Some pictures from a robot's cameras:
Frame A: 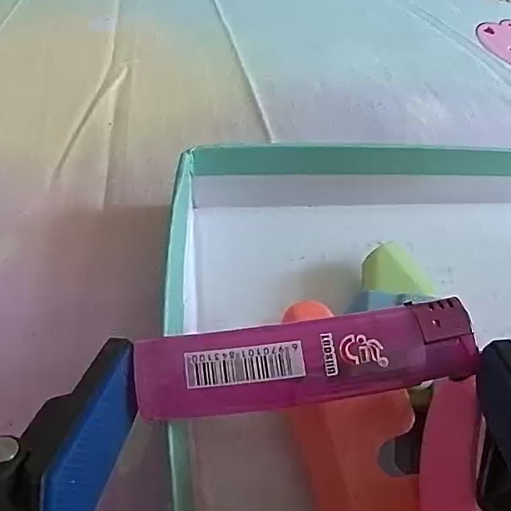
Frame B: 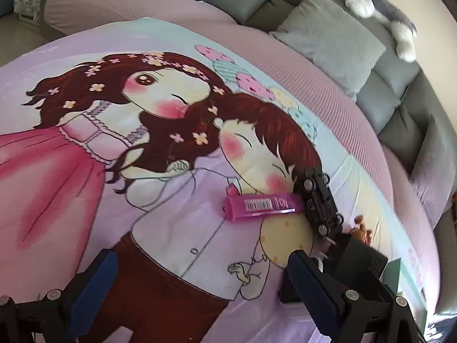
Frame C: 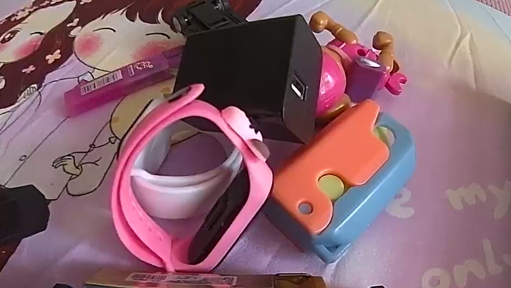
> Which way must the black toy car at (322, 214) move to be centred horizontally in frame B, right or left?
left
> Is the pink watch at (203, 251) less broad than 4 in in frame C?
yes
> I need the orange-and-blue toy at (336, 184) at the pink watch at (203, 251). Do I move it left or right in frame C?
left
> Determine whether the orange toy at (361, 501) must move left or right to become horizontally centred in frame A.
left
